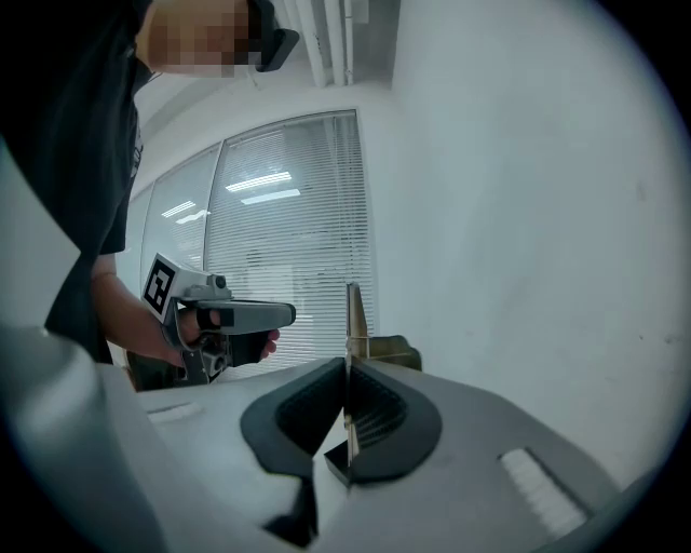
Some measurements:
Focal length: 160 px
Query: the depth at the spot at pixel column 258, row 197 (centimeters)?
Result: From the viewpoint of this photo, the spot at pixel column 258, row 197 is 88.2 centimeters away.
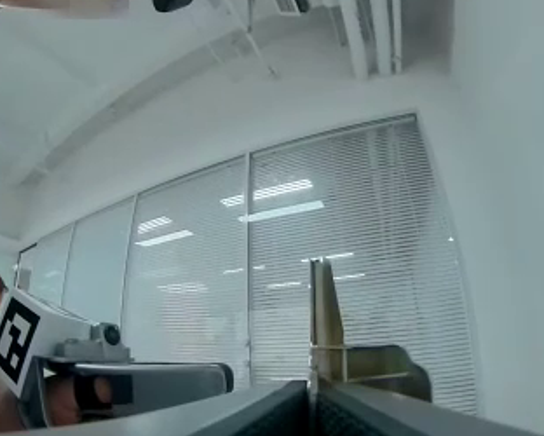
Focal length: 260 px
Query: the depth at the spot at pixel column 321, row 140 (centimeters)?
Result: From the viewpoint of this photo, the spot at pixel column 321, row 140 is 154.1 centimeters away.
